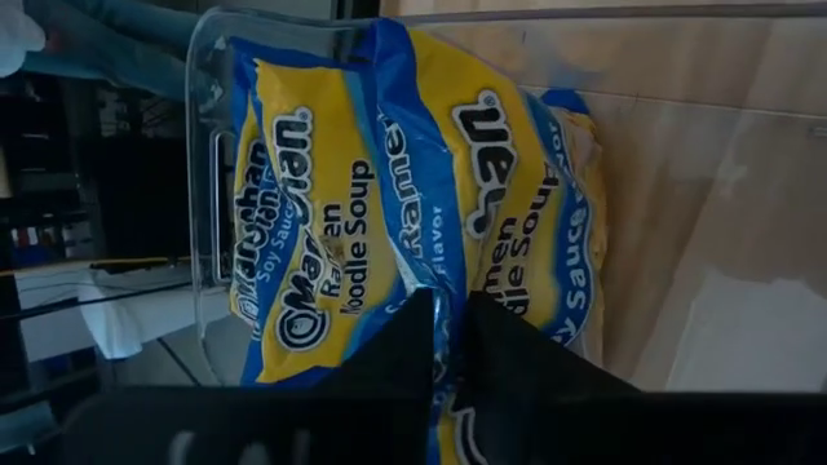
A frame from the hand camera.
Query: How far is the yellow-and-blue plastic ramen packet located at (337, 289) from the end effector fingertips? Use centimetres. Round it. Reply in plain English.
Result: The distance from the fingertips to the yellow-and-blue plastic ramen packet located at (337, 289) is 6 centimetres.
